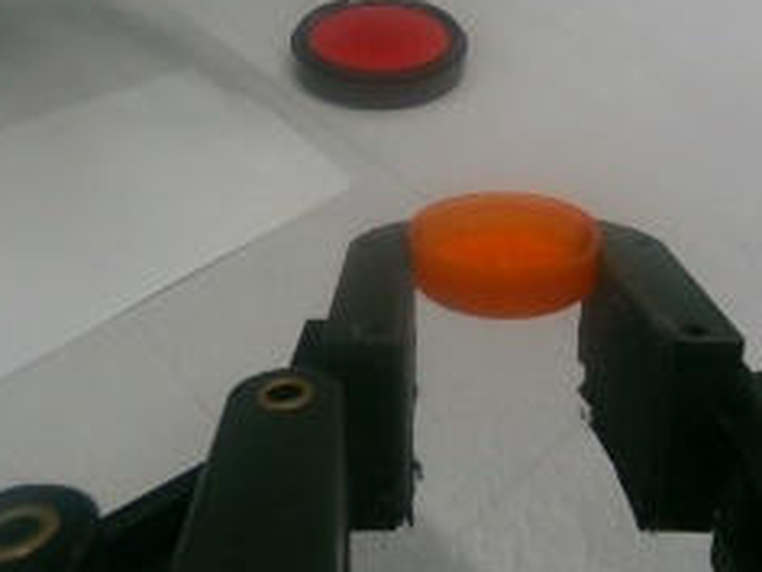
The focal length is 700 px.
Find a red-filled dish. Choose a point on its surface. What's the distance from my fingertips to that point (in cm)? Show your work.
Where the fingertips would meet: at (493, 282), depth ≈ 11.2 cm
Red-filled dish: at (379, 50), depth ≈ 26.8 cm
Forward = object depth − fingertip depth = 26.8 − 11.2 = 15.6 cm
Right of the fingertips ≈ -3.1 cm
Down from the fingertips ≈ -7.9 cm
Total distance = √(forward² + right² + down²) = √(15.6² + (-3.1)² + (-7.9)²) = 17.8 cm
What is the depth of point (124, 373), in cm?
17.2
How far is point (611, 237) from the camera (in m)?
0.097
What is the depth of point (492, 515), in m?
0.150
